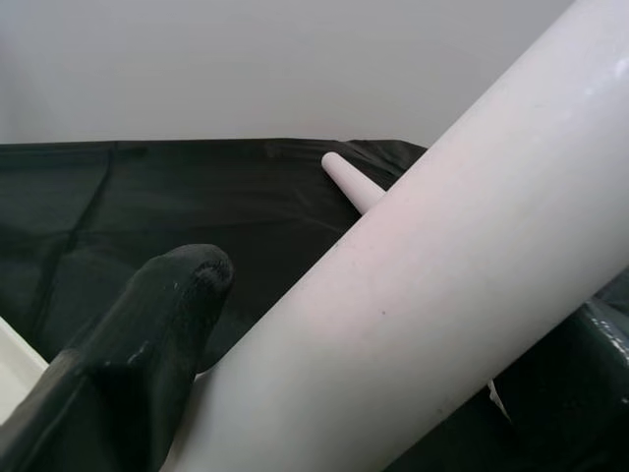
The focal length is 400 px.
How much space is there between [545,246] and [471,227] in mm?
11

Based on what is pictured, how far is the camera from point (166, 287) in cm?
6.7

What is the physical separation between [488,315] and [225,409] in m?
0.048

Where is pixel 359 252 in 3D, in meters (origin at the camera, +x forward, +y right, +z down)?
(0.066, 0.008, 0.004)

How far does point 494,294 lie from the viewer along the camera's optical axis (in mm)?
58

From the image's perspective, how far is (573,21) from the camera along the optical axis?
62 mm

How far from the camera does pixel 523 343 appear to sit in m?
0.062

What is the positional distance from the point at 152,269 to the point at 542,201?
0.212 feet

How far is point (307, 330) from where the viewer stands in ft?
0.216

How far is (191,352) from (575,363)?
63mm

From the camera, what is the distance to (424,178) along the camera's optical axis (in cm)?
6.5

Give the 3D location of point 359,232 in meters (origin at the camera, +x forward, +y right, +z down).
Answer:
(0.069, 0.008, 0.000)

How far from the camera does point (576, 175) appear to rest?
56 millimetres

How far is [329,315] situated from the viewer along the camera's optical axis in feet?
0.212

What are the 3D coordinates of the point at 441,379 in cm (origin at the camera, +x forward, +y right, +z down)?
(6.2, 2.0, 2.3)

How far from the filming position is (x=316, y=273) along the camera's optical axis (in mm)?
72
